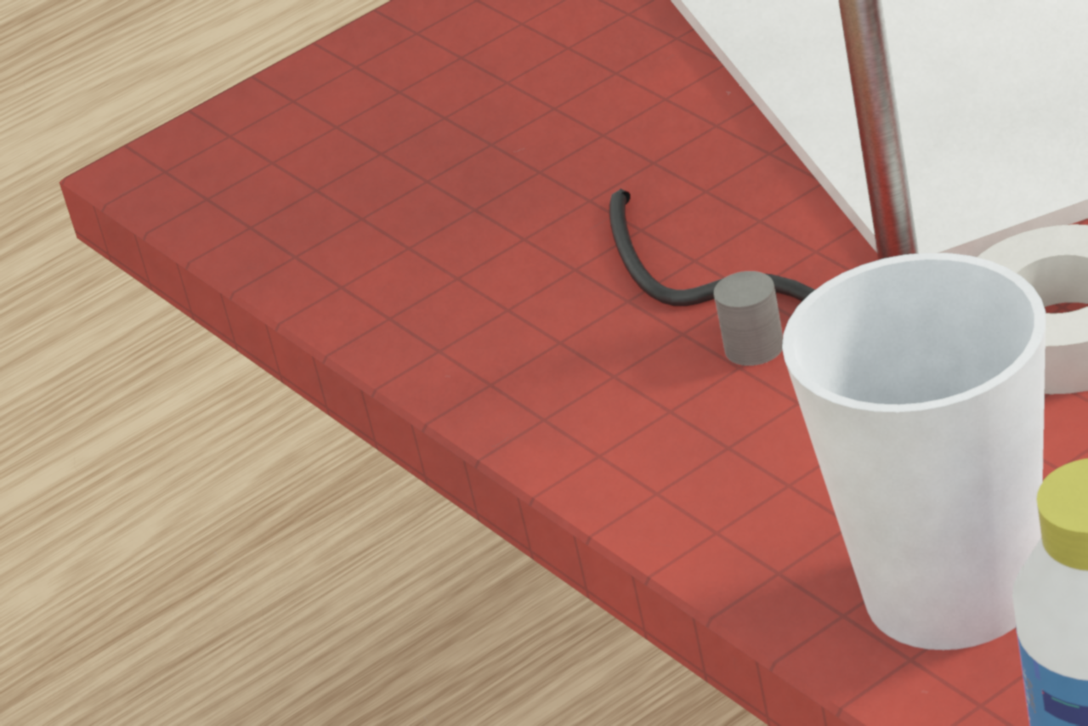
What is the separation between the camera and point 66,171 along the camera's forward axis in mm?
2544

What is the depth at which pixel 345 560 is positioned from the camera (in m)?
2.117

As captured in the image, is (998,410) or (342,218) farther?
(342,218)

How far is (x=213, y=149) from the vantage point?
1306 millimetres

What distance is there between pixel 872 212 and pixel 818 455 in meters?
0.172

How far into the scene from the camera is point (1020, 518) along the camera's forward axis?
985mm

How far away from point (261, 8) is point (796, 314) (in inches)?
68.54

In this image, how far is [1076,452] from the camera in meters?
1.069

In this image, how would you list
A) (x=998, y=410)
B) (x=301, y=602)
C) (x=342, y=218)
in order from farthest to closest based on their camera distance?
(x=301, y=602) > (x=342, y=218) > (x=998, y=410)

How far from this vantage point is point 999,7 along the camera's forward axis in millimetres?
1270

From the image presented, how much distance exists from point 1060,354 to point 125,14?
5.659 ft

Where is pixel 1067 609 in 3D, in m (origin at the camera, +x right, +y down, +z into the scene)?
(0.134, 0.063, 0.891)

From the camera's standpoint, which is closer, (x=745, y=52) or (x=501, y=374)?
(x=501, y=374)

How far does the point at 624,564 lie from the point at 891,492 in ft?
0.413

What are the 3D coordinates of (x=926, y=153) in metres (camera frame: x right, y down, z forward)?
(0.132, -0.072, 1.202)

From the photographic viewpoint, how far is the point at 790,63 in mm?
1266

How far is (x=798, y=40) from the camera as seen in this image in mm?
1277

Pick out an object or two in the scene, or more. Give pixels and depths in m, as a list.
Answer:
- cup (935, 462): 0.956 m
